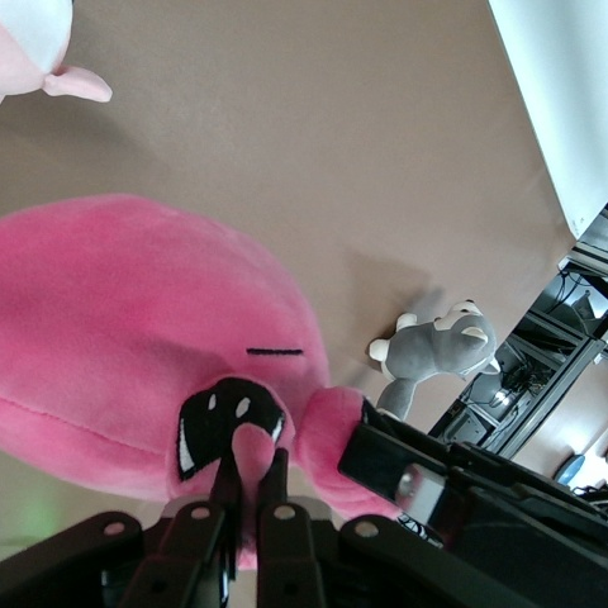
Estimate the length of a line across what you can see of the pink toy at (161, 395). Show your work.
True size ≈ 12.0 cm
Edge pixels: (153, 499), (177, 211)
Size in the image = √((177 - 153)² + (499 - 211)²) = 289 px
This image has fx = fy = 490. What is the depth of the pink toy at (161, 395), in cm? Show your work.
Depth = focal length × true size / size in the image = 490 × 12.0 / 289 = 20.3 cm
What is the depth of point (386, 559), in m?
0.100
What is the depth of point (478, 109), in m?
0.747
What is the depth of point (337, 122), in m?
0.615
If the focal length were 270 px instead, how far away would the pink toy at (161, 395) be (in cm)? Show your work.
Depth = focal length × true size / size in the image = 270 × 12.0 / 289 = 11.2 cm
